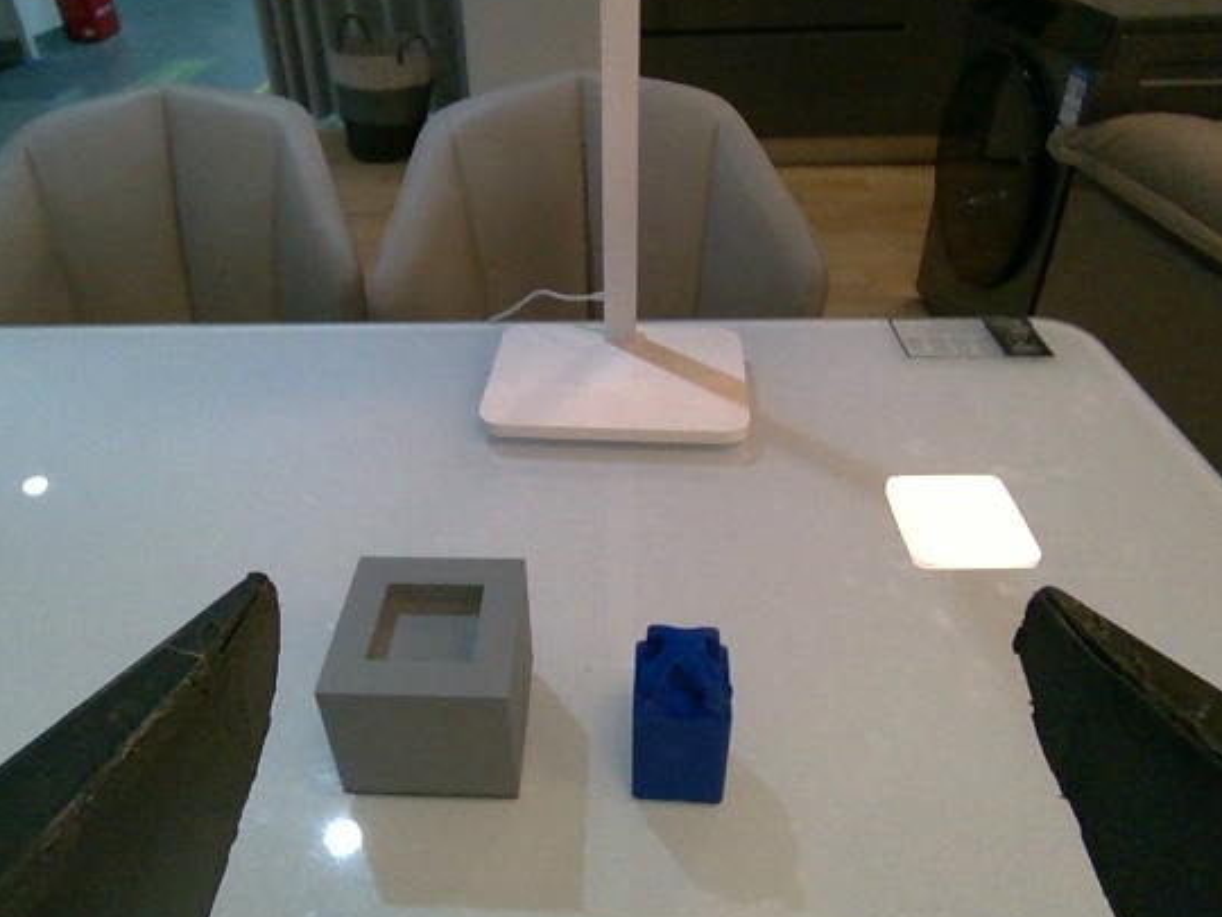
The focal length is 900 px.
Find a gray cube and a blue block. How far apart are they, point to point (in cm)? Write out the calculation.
Gray cube: pixel (431, 678), depth ≈ 41.4 cm
Blue block: pixel (682, 714), depth ≈ 41.3 cm
Difference across the image ≈ 11.6 cm
Depth difference = 41.4 − 41.3 = 0.1 cm
Distance = √(difference across the image² + depth difference²) = √(11.6² + 0.1²) = 11.6 cm
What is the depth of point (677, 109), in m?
0.97
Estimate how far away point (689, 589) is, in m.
0.58
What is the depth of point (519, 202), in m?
1.00
